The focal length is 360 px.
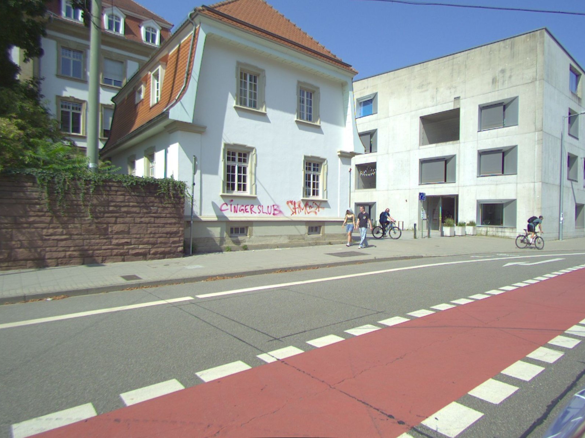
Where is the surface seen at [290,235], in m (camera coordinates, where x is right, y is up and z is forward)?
(-0.11, -0.66, 15.31)

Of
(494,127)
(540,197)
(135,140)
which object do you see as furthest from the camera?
(494,127)

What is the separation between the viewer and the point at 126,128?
18.2m

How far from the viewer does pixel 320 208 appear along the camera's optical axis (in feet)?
54.2

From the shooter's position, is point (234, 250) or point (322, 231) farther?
point (322, 231)

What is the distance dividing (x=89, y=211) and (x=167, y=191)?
7.11 ft

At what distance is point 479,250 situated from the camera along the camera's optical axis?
53.7ft

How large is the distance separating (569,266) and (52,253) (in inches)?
585

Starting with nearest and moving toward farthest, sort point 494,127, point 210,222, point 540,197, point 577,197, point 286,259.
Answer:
point 286,259 → point 210,222 → point 540,197 → point 494,127 → point 577,197

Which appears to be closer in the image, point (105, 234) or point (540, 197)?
point (105, 234)

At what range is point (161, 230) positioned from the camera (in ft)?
36.7

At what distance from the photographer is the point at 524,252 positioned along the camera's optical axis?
16288 mm

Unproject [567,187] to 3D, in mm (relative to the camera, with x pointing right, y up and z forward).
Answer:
(20155, 2217, 26465)

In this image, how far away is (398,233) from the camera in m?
25.1

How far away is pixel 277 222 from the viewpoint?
14903 millimetres

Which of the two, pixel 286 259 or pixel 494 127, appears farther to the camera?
pixel 494 127

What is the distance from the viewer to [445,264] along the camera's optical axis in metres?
11.4

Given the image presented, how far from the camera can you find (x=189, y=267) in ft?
31.6

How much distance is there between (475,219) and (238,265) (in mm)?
22105

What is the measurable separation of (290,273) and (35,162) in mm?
7624

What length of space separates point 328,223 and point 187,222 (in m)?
6.77

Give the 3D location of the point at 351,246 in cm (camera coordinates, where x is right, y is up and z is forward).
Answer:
(252, -113, 1549)

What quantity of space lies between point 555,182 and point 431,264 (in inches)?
775
